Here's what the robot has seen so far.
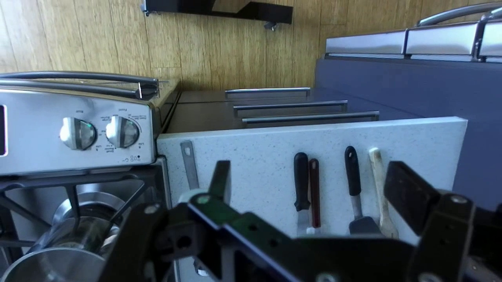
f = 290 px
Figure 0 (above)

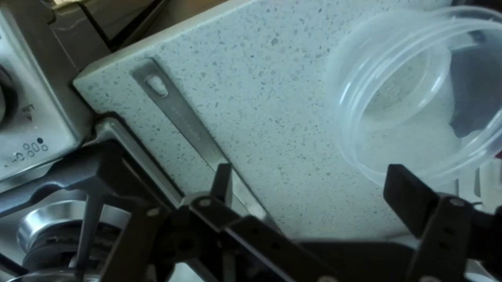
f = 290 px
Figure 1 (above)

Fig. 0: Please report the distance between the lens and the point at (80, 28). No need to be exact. Looks like 53 inches.
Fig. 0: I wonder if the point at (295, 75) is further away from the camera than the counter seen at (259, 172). yes
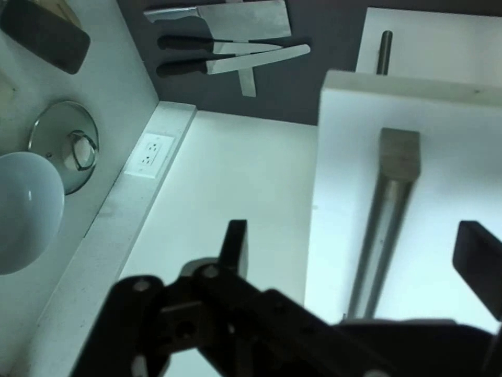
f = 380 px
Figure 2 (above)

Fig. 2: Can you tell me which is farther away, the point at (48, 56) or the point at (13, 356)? The point at (13, 356) is farther.
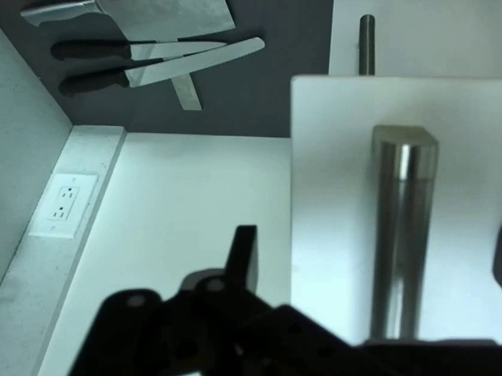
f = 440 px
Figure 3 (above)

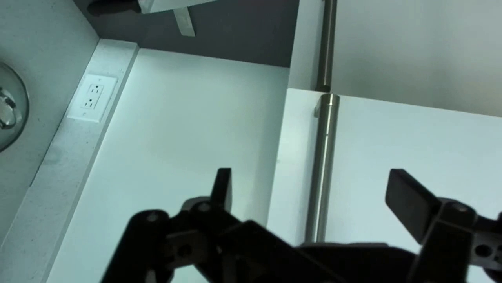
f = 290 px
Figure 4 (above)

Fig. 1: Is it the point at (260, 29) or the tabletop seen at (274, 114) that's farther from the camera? The tabletop seen at (274, 114), it's more distant.
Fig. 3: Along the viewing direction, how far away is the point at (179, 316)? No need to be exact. Maybe 4 inches.
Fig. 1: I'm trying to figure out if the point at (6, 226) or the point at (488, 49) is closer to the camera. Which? The nearer one is the point at (488, 49).
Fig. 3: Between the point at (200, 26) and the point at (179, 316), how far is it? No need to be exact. Around 22 inches.
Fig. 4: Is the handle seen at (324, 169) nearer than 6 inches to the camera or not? no
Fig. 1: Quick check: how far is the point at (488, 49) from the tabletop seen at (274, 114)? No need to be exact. Straight line: 6 inches.
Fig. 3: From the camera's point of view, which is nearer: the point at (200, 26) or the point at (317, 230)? The point at (317, 230) is closer to the camera.
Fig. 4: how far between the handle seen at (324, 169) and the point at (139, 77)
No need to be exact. They're about 23 inches apart.
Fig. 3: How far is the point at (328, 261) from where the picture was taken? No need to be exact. Roughly 6 inches.
